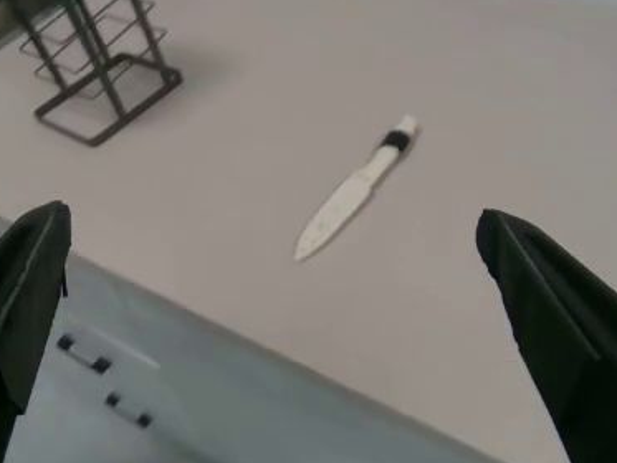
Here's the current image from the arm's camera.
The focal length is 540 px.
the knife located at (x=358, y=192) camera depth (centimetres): 48.5
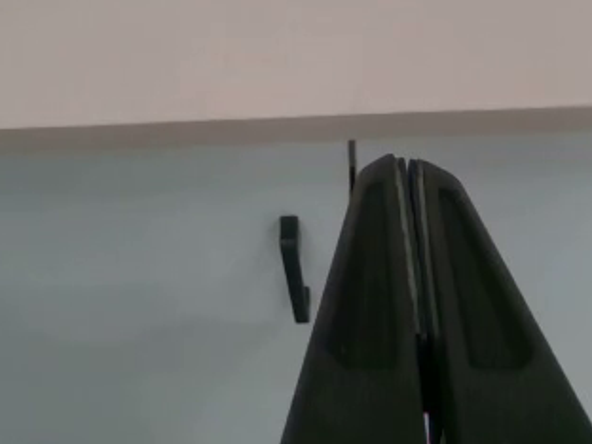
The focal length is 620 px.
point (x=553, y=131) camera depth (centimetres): 30.3
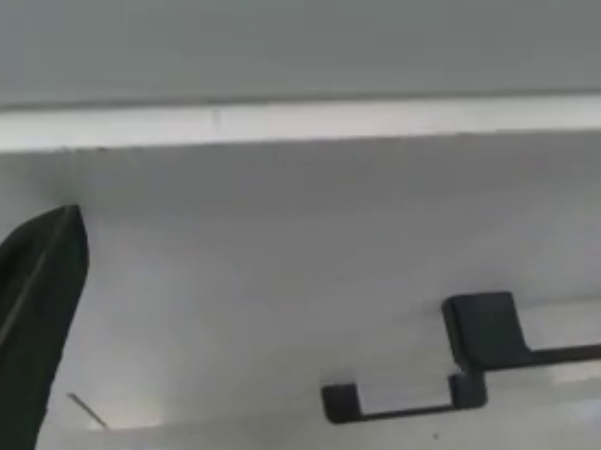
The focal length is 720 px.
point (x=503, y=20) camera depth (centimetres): 12.7
